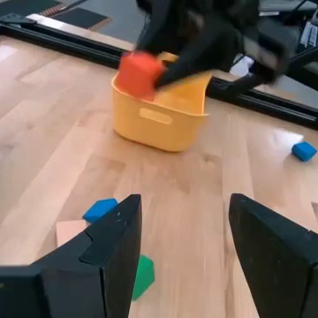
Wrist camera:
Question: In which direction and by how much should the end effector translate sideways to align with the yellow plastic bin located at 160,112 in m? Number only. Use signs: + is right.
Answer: -0.008

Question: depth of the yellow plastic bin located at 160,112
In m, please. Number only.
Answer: 0.378

